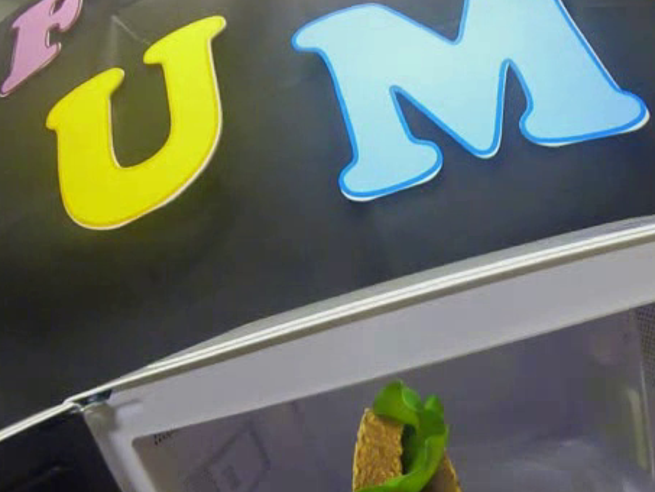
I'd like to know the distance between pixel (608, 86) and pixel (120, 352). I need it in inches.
27.3 inches.
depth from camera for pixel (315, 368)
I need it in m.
0.173 metres.
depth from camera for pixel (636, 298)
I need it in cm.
15.3 centimetres.
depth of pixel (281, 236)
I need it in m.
0.529 metres.
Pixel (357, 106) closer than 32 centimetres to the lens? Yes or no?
No.
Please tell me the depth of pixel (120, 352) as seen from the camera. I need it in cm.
57.4 centimetres.
